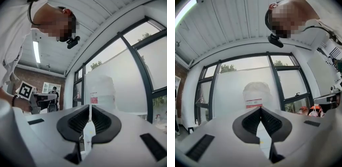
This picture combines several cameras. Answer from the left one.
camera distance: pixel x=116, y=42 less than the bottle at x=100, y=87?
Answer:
no
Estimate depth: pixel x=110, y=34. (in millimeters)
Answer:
about 896 mm
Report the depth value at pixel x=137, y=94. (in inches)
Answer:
about 19.9 in
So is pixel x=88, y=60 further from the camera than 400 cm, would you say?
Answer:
no
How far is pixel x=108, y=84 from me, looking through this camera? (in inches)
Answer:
about 15.9 in
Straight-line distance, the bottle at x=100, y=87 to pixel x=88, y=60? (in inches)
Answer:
about 70.2 in
